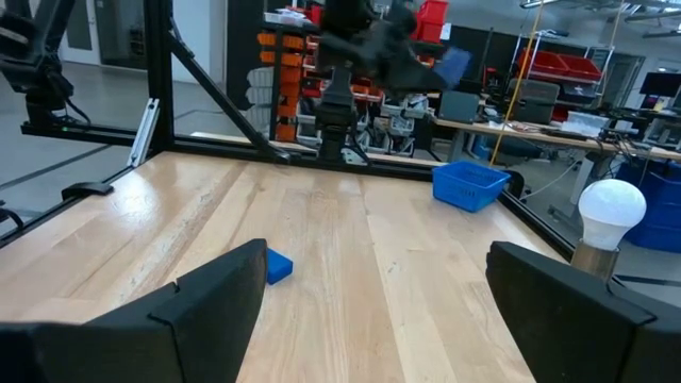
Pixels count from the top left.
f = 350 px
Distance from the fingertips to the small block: two hundred ninety-three millimetres.
